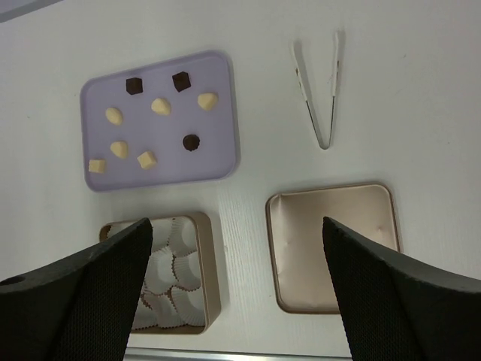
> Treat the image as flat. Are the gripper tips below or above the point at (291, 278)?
above
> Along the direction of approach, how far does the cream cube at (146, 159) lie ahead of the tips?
287 mm
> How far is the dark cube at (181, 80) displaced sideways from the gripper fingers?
96 mm to the left
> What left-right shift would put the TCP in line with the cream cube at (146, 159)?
159 mm to the left
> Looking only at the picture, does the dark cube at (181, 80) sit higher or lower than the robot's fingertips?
higher
